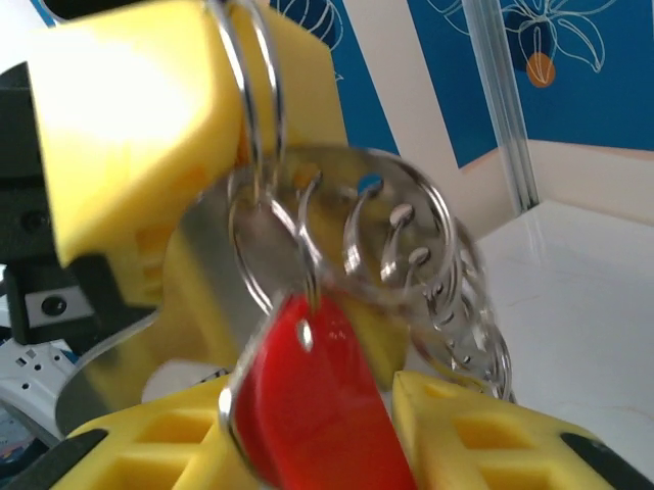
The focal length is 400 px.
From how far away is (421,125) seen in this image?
0.753 metres

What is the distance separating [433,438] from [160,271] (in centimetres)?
5.2

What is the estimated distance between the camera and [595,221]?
697 millimetres

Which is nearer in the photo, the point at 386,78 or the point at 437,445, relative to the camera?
the point at 437,445

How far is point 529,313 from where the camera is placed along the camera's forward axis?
1.919 feet

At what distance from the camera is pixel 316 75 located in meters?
0.061

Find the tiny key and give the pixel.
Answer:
[307,378]

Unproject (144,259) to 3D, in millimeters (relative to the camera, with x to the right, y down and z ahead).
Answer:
(-28, 2, 62)

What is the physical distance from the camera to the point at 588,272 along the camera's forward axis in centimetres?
60.5

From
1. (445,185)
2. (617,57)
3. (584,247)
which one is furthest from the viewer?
(445,185)

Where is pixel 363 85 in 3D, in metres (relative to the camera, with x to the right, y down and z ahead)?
(0.067, -0.278, 0.697)

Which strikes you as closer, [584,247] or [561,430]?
[561,430]

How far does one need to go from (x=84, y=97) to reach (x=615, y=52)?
0.710 metres

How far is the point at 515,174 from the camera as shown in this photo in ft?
2.737

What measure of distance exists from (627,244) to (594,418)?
0.323m

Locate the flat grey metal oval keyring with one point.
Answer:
[209, 255]

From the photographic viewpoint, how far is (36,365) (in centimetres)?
38.0

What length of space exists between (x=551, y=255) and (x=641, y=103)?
0.252 metres

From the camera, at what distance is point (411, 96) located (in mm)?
730
